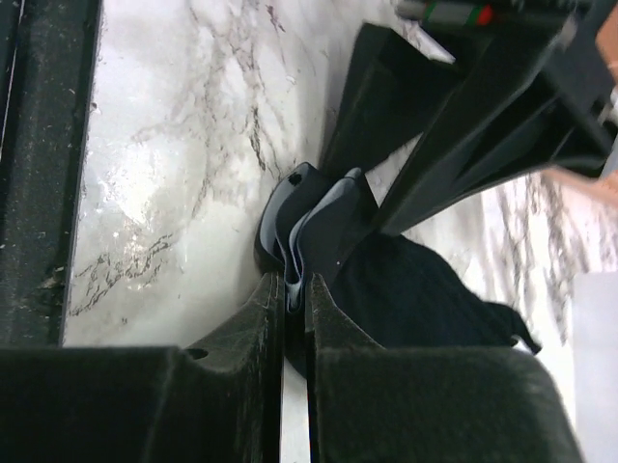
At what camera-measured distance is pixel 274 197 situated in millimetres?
170

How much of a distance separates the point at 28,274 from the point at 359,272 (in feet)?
0.432

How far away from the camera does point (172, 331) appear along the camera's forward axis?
0.138 meters

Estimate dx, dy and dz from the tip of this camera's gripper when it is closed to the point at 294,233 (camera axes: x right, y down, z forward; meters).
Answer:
(-0.001, -0.020, 0.004)

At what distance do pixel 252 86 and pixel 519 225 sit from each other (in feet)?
0.846

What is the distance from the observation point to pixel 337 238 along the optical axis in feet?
0.549

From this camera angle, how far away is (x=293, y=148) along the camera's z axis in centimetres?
18.7

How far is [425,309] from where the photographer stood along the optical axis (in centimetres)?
21.1

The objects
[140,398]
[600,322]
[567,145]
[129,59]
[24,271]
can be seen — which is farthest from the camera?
[600,322]

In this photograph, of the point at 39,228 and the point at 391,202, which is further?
the point at 391,202

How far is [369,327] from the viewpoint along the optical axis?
18.1 cm

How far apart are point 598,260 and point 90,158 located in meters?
0.501

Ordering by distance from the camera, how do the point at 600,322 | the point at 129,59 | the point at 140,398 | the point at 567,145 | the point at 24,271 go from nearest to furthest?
the point at 140,398 → the point at 24,271 → the point at 129,59 → the point at 567,145 → the point at 600,322

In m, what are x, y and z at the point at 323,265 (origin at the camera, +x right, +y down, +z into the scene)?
(0.005, 0.013, 0.158)

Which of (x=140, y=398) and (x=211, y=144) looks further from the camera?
(x=211, y=144)

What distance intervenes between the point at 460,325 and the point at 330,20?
0.197 m

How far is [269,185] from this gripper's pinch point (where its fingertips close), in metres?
0.051

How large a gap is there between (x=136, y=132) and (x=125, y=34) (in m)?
0.040

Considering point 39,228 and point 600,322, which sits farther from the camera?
point 600,322

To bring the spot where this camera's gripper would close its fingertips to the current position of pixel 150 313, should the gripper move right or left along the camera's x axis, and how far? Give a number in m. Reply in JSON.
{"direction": "left", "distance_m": 0.052}

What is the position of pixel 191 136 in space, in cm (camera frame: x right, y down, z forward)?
(-5.0, -4.0, 15.6)

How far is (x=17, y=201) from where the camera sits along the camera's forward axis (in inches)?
4.65

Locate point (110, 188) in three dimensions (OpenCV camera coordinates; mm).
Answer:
(-72, -16, 134)

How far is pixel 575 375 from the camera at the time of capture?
0.337 metres

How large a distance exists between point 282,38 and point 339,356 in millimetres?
198

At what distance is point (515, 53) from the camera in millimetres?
125

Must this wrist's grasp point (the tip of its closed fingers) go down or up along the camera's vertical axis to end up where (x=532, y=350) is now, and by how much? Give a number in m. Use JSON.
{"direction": "down", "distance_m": 0.072}
